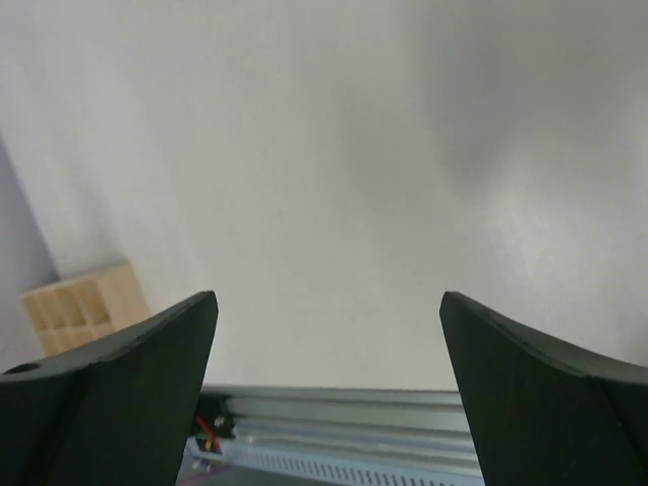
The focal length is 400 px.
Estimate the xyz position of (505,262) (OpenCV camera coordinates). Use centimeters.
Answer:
(15.8, 1.4, 32.9)

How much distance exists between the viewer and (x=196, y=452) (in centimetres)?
63.9

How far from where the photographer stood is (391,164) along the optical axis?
0.36 metres

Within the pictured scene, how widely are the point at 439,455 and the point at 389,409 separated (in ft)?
0.23

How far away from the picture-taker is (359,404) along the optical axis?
459 millimetres

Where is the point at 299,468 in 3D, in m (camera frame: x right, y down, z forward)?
(-0.031, 0.313, 0.544)

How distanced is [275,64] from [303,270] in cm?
21.9

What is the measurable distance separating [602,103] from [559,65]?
4.0 cm

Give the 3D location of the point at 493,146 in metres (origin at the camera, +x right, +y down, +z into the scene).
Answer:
(0.138, -0.080, 0.308)

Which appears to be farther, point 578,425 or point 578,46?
point 578,46

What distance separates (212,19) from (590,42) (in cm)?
35.1

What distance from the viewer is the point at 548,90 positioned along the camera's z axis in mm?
278

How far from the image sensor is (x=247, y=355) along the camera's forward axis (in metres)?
0.54

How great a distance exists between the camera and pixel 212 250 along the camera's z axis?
1.679ft

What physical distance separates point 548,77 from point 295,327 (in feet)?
1.18

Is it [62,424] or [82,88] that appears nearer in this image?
[62,424]

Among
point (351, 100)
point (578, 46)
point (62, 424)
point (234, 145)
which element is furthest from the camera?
point (234, 145)

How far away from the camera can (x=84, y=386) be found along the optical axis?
2.70 inches

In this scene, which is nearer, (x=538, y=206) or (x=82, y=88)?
(x=538, y=206)

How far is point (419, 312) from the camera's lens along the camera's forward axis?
385 millimetres

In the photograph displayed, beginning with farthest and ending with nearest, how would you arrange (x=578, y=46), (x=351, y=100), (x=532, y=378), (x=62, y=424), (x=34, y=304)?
(x=34, y=304) > (x=351, y=100) > (x=578, y=46) > (x=532, y=378) > (x=62, y=424)

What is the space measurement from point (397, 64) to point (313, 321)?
0.29m

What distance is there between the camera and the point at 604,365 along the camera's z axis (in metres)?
0.08
